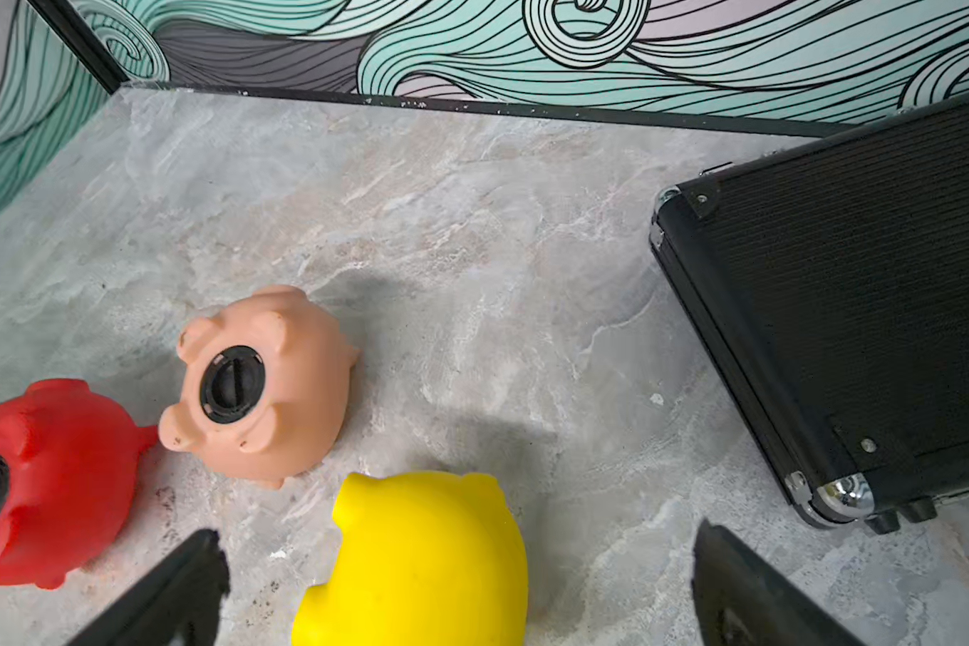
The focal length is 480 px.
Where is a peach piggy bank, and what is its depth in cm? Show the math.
Pixel: (270, 358)
Edges: (186, 363), (346, 403)
Apparent size = √((346 - 186)² + (403 - 363)²) = 165 px
Physical size ≈ 10.3 cm
Depth = focal length × physical size / apparent size = 480 × 10.3 / 165 = 30.0 cm
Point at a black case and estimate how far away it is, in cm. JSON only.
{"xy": [892, 269], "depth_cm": 28.7}
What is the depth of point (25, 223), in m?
0.565
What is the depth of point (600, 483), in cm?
31.0
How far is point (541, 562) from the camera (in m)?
0.293
